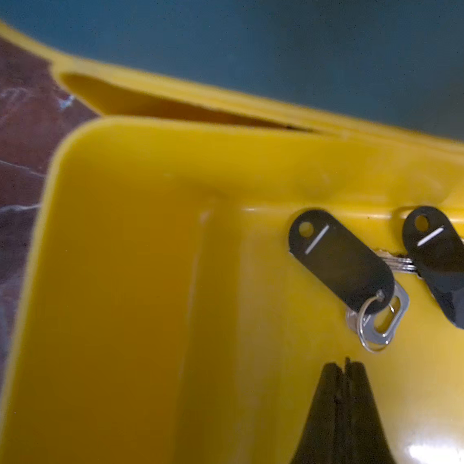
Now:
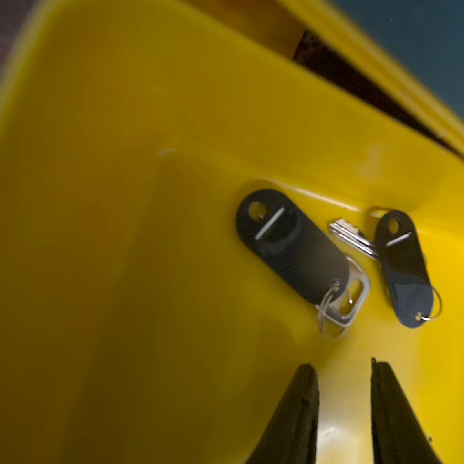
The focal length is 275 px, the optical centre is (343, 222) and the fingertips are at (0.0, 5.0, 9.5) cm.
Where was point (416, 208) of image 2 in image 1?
[444, 199]
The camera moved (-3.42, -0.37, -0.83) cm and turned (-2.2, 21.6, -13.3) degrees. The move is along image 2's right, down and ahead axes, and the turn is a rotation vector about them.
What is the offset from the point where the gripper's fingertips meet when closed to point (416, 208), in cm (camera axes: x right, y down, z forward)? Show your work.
Same point in image 1: (444, 199)
Lens distortion: small
Corrected for the turn = (444, 199) rotated by (2.2, -21.6, 13.3) degrees = (341, 201)
Disparity in x = 341 - 416 = -75 px
Pixels from centre = 341 - 343 = -2 px
Depth = (focal length * move right - pixels from centre * move ahead) / disparity = (275 * (-3.42) - (-2) * (-0.83)) / (-75) = (-940.5 - 1.66) / (-75) = -942.16 / (-75) = 12.6 cm
Right of the camera = (x - centre x) * depth / focal length = (416 - 343) * 12.6 / 275 = 3.3 cm
Down from the camera = (y - centre y) * depth / focal length = (208 - 222) * 12.6 / 275 = -0.6 cm
From the fingertips = (right, down, depth) - fingertips = (3.3, -0.6, 12.6) - (0.0, 5.0, 9.5) = (3.3, -5.6, 3.1) cm
Between the fingers? no
